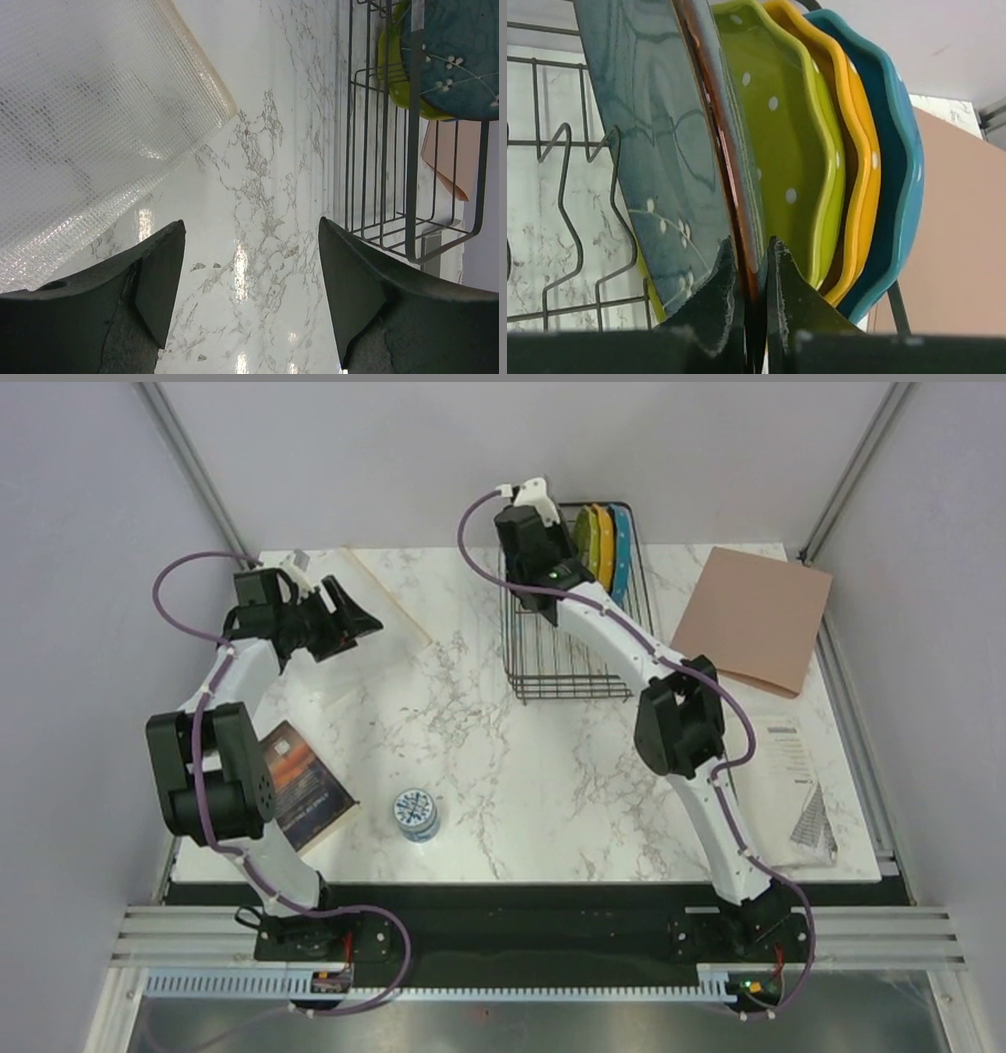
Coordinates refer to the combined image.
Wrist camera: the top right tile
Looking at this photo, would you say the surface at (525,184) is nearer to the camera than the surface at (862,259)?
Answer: no
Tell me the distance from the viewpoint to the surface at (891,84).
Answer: approximately 19.6 cm
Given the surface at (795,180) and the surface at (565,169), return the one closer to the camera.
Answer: the surface at (795,180)
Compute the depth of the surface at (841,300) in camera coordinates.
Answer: approximately 21.2 cm
